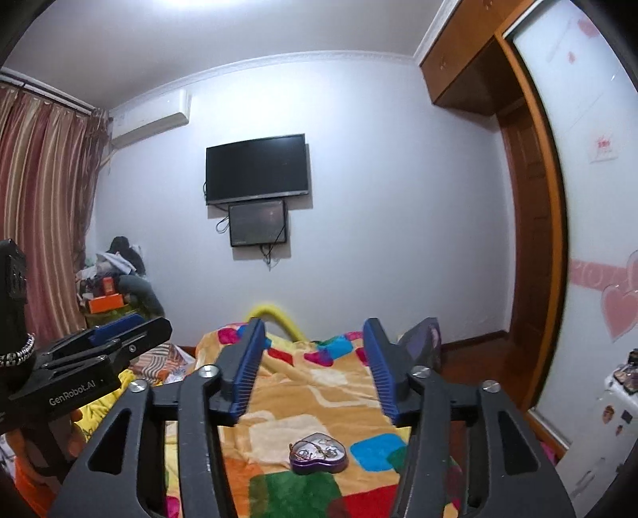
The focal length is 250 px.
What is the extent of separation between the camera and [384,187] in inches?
63.72

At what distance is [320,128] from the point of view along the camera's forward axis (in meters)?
1.587

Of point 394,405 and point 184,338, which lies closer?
point 394,405

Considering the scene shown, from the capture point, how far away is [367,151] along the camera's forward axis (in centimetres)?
159.5

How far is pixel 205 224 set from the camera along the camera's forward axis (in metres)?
1.677

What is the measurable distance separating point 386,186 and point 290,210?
0.688 meters

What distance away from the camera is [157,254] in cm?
170.6

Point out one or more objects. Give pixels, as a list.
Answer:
- thin bracelet (319, 448)

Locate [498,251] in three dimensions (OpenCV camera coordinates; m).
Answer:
(1.580, -0.107, 1.639)

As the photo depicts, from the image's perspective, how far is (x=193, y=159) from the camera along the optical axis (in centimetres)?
162.9

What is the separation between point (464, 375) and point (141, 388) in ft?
6.127

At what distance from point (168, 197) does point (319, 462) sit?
6.419 feet

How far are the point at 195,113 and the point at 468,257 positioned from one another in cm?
248.4

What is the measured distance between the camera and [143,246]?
170.2 centimetres

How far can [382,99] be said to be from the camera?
1.545 metres

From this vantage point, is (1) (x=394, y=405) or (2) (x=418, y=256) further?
(2) (x=418, y=256)

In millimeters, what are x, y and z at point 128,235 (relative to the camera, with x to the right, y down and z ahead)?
(-1573, -247, 1695)

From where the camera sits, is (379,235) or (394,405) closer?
(394,405)
